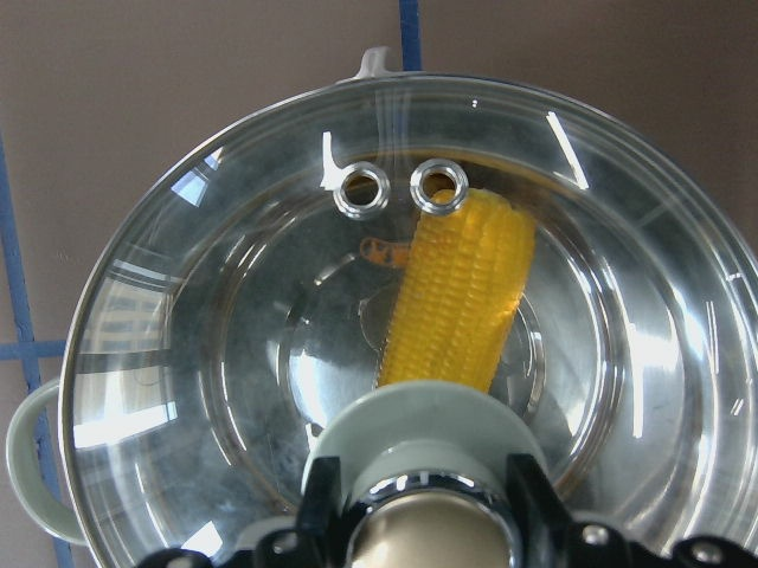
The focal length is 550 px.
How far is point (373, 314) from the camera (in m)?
0.285
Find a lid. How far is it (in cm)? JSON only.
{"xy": [214, 356], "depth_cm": 25.4}
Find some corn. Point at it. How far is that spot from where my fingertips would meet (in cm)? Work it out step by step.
Where the fingertips would meet: pixel (423, 485), depth ≈ 16.0 cm
Corn: pixel (468, 285), depth ≈ 21.6 cm
Forward = object depth - fingertip depth = 21.6 - 16.0 = 5.6 cm
Right of the fingertips ≈ 2.2 cm
Down from the fingertips ≈ -5.8 cm
Straight-line distance = √(forward² + right² + down²) = √(5.6² + 2.2² + (-5.8)²) = 8.4 cm
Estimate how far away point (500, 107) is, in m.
0.177
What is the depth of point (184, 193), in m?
0.180
